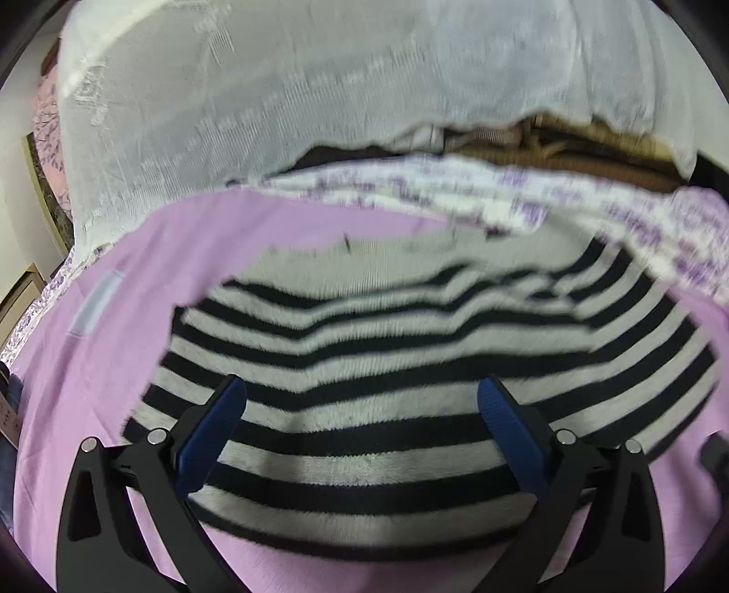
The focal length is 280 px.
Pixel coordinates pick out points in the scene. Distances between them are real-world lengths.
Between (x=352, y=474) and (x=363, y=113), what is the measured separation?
0.550m

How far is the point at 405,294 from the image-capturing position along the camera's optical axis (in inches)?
7.29

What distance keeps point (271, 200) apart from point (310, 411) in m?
0.360

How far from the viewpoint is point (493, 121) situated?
38.6 cm

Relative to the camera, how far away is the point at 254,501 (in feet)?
0.329

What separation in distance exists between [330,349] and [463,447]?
96 mm

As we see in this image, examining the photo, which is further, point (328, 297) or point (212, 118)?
point (212, 118)

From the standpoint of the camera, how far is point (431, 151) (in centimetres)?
46.7

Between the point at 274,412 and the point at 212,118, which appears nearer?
the point at 274,412

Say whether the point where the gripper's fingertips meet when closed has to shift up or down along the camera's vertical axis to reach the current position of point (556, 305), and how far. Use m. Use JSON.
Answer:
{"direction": "up", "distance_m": 0.030}

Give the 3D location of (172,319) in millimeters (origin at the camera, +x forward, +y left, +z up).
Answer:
(202, 163, -18)

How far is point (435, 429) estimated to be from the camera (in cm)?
10.8

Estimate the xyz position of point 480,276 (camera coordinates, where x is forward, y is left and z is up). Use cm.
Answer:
(16.9, -7.7, 1.4)

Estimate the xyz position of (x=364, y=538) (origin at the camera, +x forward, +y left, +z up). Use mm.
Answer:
(81, -1, -95)

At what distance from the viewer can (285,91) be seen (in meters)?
0.430

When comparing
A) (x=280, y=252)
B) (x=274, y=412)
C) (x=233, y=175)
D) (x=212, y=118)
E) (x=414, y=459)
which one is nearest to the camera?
(x=414, y=459)

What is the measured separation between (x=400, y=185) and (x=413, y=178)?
2.8 centimetres

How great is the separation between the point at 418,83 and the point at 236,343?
0.498 metres

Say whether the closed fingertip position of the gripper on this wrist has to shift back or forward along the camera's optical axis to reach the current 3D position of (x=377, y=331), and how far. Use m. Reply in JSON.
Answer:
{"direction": "forward", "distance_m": 0.033}

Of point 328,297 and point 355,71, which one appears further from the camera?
point 355,71

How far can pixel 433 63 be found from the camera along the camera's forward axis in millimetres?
345

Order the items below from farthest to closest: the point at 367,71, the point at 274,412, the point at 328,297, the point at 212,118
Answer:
the point at 212,118 → the point at 367,71 → the point at 328,297 → the point at 274,412

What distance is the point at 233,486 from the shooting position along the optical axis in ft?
0.345

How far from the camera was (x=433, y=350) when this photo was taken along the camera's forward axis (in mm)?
141

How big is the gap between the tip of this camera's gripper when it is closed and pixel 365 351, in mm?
25

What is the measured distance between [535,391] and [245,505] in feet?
0.508

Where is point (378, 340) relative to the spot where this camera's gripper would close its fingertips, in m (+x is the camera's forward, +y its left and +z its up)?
(0.028, -0.010, 0.011)
